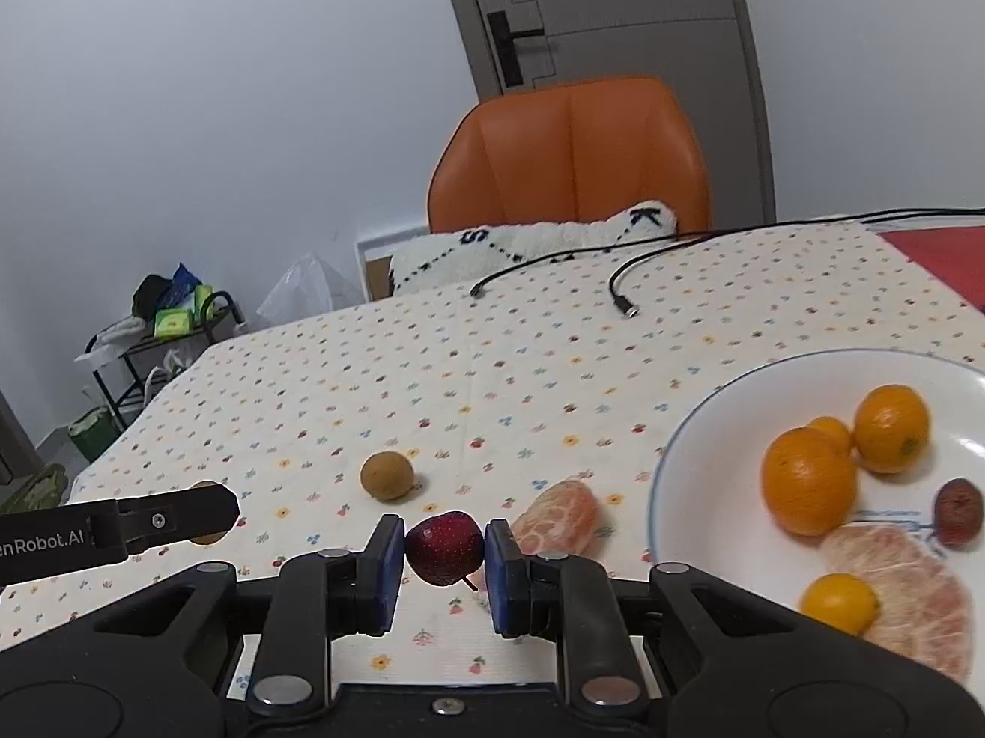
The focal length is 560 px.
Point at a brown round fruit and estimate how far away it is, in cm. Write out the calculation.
Pixel: (387, 475)
Edge pixels: (364, 489), (412, 465)
Span in pixels = √((412 − 364)² + (489 − 465)²) = 54 px
Real span ≈ 2.8 cm
Depth = focal length × real span ÷ span in pixels = 560 × 2.8 ÷ 54 = 29.0 cm
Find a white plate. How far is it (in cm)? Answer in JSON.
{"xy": [717, 417], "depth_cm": 21.8}
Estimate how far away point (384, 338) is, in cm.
47.2
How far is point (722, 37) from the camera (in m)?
1.278
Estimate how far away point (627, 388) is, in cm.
31.3
